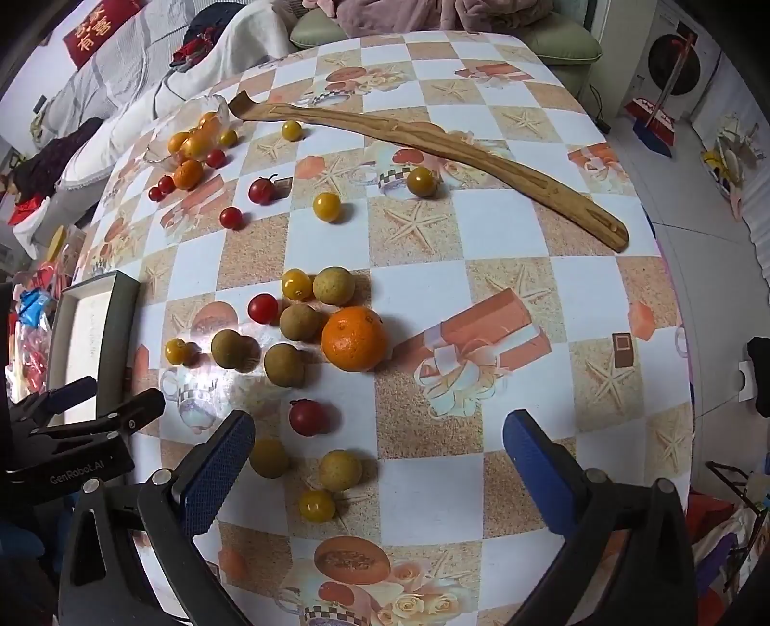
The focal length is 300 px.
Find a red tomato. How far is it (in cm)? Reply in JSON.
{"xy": [263, 307], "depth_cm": 19.1}
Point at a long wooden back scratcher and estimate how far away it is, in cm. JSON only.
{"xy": [421, 136], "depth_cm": 21.7}
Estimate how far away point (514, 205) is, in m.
0.199
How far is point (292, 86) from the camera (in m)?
0.288
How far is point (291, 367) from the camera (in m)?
0.175
